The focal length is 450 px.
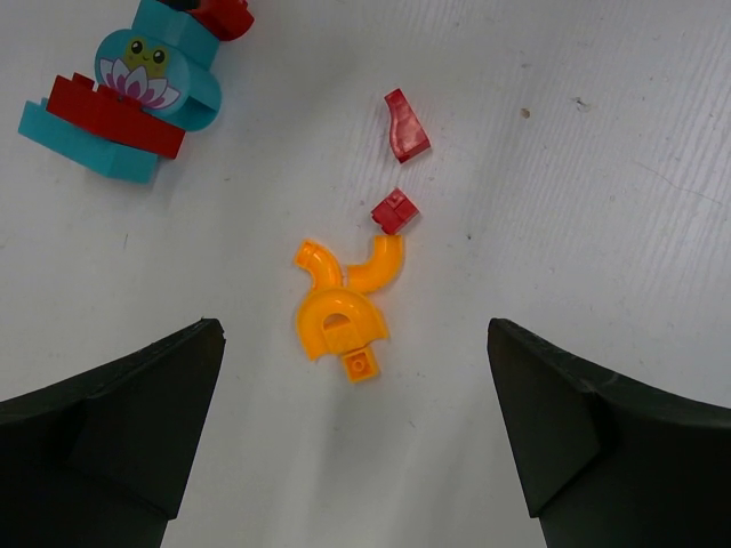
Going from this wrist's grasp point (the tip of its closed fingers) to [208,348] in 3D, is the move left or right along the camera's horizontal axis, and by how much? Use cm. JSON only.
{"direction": "left", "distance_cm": 4.5}

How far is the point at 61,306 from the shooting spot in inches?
11.76

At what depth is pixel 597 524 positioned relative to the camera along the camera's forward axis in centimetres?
8.0

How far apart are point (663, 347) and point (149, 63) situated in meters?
0.310

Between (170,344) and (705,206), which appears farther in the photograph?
(705,206)

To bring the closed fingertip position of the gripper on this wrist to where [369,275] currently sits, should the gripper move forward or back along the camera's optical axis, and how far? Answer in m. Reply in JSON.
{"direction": "forward", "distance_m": 0.099}

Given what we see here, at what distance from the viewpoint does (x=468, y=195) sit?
0.792 feet

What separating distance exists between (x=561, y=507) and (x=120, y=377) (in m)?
0.098

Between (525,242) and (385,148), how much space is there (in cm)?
9.2

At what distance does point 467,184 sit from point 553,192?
44mm

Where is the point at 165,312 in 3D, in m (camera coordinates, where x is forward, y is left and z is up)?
(0.283, 0.130, -0.020)

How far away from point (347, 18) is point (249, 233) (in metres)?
0.134

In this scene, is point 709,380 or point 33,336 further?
point 33,336

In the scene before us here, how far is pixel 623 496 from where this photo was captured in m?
0.071

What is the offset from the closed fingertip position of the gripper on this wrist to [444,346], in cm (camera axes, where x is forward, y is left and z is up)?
(10.0, -4.8, -2.1)

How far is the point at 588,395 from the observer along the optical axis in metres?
0.082

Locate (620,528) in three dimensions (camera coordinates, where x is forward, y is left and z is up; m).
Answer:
(0.075, -0.043, -0.042)

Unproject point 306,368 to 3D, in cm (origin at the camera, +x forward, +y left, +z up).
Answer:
(26.6, 3.7, -5.2)

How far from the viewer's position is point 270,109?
0.261 meters

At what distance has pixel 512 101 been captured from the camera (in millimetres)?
234

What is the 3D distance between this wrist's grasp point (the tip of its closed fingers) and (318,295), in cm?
9.8

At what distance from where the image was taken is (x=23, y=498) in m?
0.067

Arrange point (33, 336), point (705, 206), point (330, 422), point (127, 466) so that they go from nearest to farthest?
point (127, 466) < point (705, 206) < point (330, 422) < point (33, 336)

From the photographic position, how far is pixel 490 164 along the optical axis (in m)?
0.238

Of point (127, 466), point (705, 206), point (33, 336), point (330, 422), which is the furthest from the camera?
point (33, 336)

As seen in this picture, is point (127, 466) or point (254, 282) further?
point (254, 282)

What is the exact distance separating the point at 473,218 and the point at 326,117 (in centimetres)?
10.2
